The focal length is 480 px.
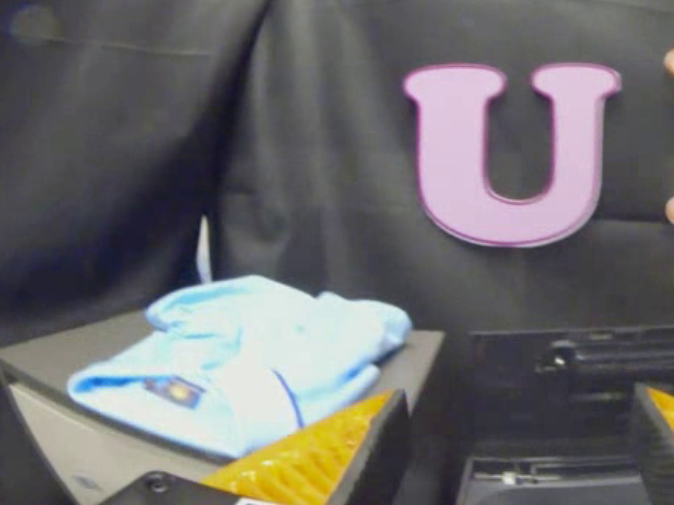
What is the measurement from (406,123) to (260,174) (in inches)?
10.68

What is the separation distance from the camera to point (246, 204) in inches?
32.55

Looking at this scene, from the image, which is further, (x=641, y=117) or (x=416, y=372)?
(x=641, y=117)

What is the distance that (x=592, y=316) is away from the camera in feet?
2.065

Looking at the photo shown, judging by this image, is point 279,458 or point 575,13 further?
point 575,13

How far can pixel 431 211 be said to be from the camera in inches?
27.39

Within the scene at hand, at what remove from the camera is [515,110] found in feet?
2.066

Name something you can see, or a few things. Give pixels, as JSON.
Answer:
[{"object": "desk", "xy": [53, 365]}]

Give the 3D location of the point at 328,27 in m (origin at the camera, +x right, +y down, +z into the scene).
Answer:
(-0.043, -0.418, 0.723)

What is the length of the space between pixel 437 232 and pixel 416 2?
0.420m

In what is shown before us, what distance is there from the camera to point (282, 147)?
0.788 meters

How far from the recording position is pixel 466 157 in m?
0.665

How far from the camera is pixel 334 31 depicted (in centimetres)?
72.0

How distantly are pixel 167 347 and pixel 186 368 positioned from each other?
5.5 centimetres

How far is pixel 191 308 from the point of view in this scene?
1.534 feet

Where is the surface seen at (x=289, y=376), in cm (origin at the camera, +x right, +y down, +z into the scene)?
(-4.0, 10.2, 34.0)

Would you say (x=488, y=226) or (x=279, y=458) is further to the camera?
(x=488, y=226)

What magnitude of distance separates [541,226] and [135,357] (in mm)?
557
